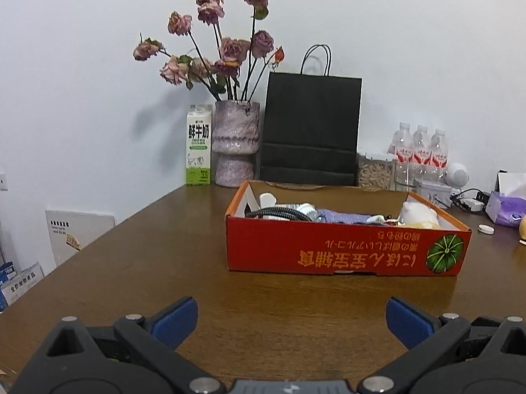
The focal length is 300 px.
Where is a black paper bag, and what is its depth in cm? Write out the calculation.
Position in the image: (312, 127)
Opposite edges: (264, 113), (358, 118)
Span in the image = √((358 - 264)² + (118 - 113)²) = 94 px
Physical span ≈ 24.7 cm
Distance = focal length × physical span / span in the image = 300 × 24.7 / 94 = 78.8 cm
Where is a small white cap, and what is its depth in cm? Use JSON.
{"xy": [485, 229], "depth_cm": 58.3}
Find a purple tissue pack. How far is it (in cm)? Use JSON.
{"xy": [507, 212], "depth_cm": 65.1}
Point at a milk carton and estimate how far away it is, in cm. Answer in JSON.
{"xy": [198, 144], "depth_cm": 78.5}
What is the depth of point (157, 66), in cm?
79.8
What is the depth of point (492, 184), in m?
0.873
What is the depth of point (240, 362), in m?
0.221
